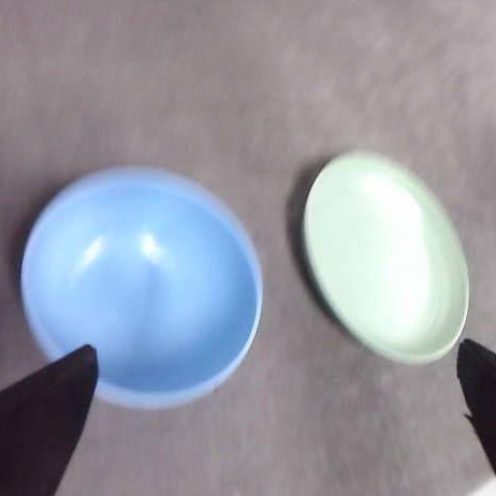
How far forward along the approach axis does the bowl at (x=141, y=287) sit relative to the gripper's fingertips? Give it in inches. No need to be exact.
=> The bowl at (x=141, y=287): 8 in.
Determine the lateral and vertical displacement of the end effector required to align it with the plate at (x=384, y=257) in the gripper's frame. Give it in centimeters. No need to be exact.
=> It's 10 cm to the right and 11 cm down.
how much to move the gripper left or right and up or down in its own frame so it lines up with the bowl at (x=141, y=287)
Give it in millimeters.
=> The alignment correction needed for the bowl at (x=141, y=287) in gripper coordinates is 94 mm to the left and 75 mm down.
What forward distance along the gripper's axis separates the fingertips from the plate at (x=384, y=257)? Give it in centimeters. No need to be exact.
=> Still 33 cm.
